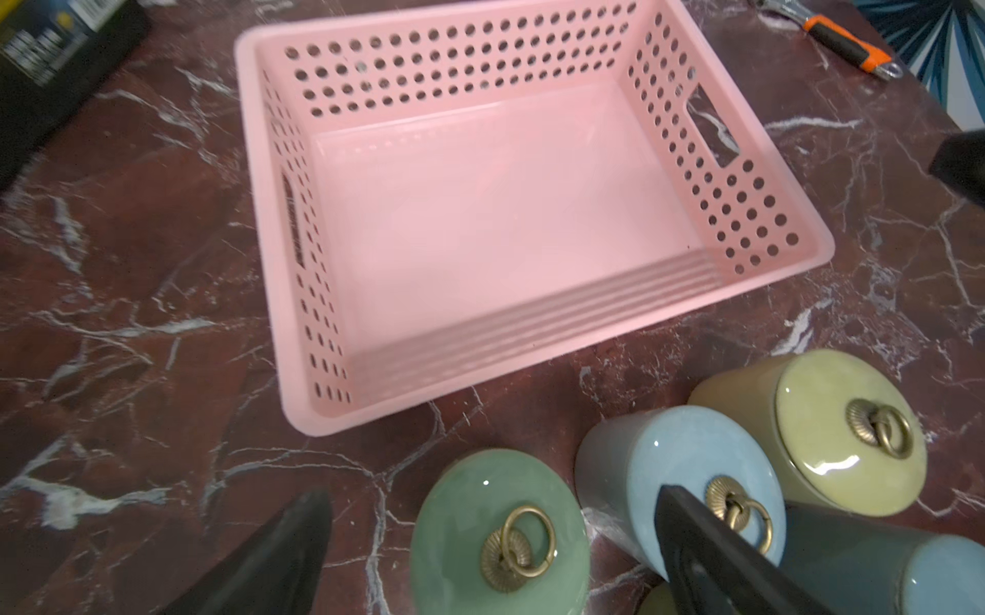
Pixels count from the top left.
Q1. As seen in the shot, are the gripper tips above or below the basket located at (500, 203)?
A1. In the shot, the gripper tips are below the basket located at (500, 203).

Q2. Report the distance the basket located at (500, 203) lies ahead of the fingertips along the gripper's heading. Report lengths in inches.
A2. I'd say 9.7 inches.

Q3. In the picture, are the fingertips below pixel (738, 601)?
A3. No.

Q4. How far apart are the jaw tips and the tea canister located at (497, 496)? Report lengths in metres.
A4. Close to 0.063 metres.

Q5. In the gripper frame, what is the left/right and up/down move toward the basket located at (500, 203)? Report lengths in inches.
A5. It's 0.3 inches right and 1.0 inches up.

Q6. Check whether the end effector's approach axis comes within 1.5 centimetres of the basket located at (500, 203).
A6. no

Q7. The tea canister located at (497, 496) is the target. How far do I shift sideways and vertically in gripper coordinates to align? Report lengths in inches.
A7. Go 0.1 inches right and 2.0 inches down.

